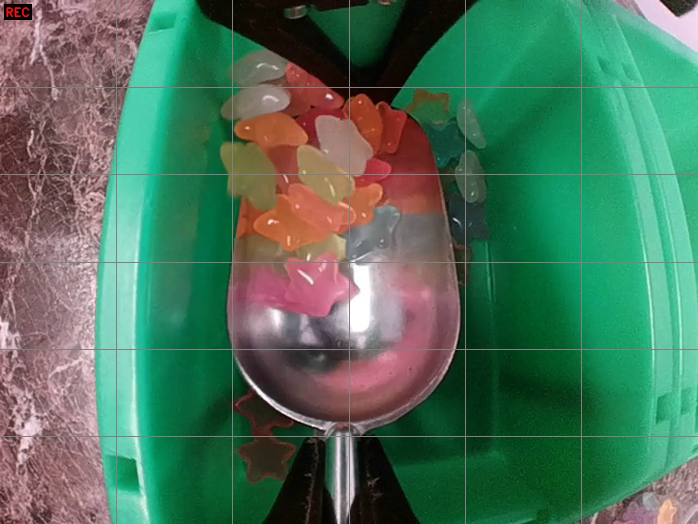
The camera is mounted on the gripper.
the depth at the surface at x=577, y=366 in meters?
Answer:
0.089 m.
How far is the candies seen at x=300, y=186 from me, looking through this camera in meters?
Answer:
0.104 m.
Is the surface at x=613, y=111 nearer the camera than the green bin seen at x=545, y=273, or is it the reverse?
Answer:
The surface at x=613, y=111.
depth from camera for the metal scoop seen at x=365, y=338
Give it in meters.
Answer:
0.101 m.
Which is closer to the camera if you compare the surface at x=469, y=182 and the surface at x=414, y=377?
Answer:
The surface at x=414, y=377.
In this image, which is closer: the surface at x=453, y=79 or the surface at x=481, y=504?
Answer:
The surface at x=481, y=504.
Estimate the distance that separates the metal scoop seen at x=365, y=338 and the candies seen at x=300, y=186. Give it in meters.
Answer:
0.046 m.
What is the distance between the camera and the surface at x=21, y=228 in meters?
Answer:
0.124 m.
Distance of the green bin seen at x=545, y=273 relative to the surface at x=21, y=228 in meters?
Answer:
0.208 m.
